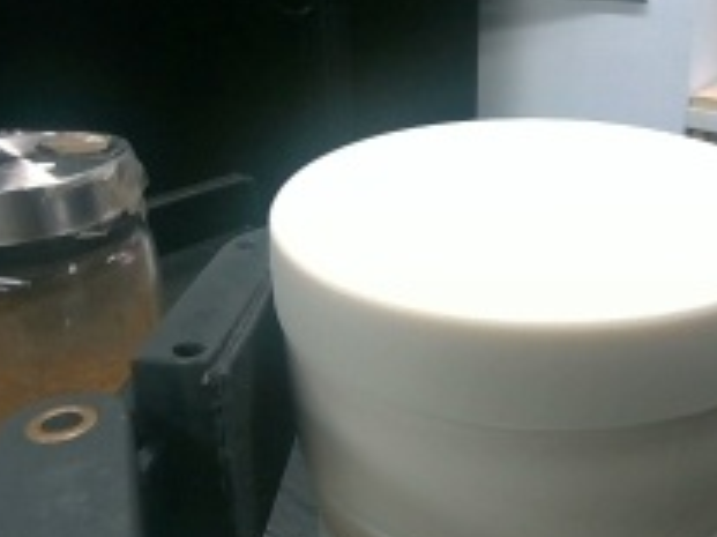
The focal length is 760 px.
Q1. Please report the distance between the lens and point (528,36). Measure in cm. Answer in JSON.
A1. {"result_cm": 151}

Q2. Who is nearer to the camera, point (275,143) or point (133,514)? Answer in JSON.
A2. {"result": "point (133,514)"}

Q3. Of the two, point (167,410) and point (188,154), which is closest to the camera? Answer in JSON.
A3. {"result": "point (167,410)"}

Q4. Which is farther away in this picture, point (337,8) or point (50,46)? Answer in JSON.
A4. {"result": "point (337,8)"}

